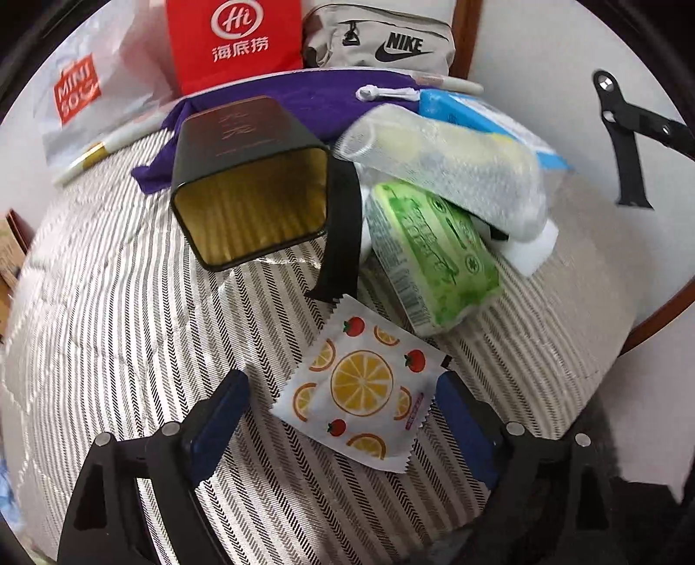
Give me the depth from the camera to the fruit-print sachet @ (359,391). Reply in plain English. From where the picture was taken, the fruit-print sachet @ (359,391) is about 11.2 centimetres away.
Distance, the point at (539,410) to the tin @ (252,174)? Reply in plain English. The 3D distance between the point at (539,410) and the tin @ (252,174) comes to 19.3 centimetres.
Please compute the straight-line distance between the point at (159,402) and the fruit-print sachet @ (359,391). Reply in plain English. The distance of the point at (159,402) from the fruit-print sachet @ (359,391) is about 10.1 centimetres.
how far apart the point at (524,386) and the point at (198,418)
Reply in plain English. The distance separating the point at (524,386) and the point at (198,418) is roughly 15.6 centimetres.
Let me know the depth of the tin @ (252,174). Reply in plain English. The range from the camera to the tin @ (252,174) is 10.6 centimetres.
